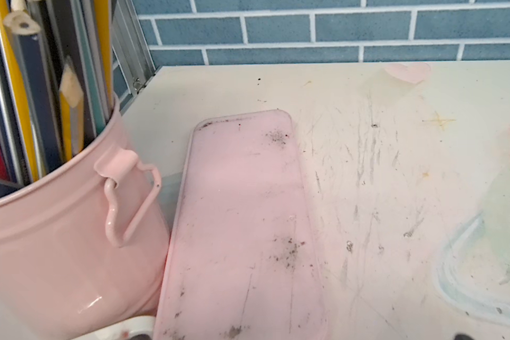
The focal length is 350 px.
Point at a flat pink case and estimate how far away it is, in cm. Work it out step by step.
Position in the image: (239, 240)
Opposite edges: (166, 262), (318, 242)
Span in the image = sqrt((318 - 166)^2 + (262 - 242)^2) = 153 px
True span: about 9.1 cm
Depth = focal length * true span / span in the image = 350 * 9.1 / 153 = 20.8 cm
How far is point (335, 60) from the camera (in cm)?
48.9
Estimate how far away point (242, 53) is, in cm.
50.1
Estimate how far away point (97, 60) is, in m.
0.141
